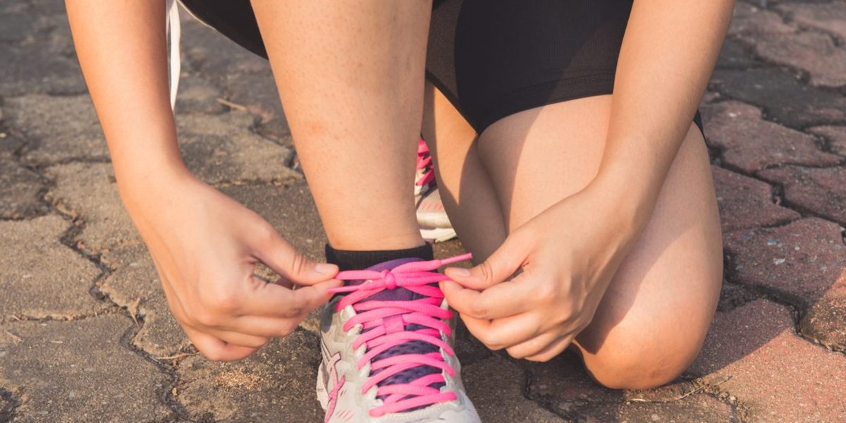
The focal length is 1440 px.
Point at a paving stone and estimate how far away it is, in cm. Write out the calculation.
Pixel: (758, 139)
Opposite edges: (702, 118), (837, 162)
Size in the image = sqrt((837 - 702)^2 + (162 - 118)^2) = 142 px
Physical size: about 14.2 cm
Depth = focal length * physical size / size in the image = 1440 * 14.2 / 142 = 144.0 cm
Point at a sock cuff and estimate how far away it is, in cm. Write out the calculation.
Pixel: (375, 256)
Opposite edges: (326, 259), (433, 252)
Size in the image = sqrt((433 - 326)^2 + (259 - 252)^2) = 107 px
Physical size: about 7.2 cm
Depth = focal length * physical size / size in the image = 1440 * 7.2 / 107 = 96.9 cm
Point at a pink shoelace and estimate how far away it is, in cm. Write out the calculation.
Pixel: (396, 333)
Opposite edges: (394, 267), (409, 407)
Size in the image = sqrt((409 - 394)^2 + (407 - 267)^2) = 141 px
Physical size: about 9.3 cm
Depth = focal length * physical size / size in the image = 1440 * 9.3 / 141 = 95.0 cm
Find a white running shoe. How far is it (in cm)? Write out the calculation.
Pixel: (430, 199)
Opposite edges: (418, 141), (438, 241)
Size in the image = sqrt((438 - 418)^2 + (241 - 141)^2) = 102 px
Physical size: about 9.0 cm
Depth = focal length * physical size / size in the image = 1440 * 9.0 / 102 = 127.1 cm
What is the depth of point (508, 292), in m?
0.906
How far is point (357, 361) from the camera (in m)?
0.952
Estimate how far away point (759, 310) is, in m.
1.122
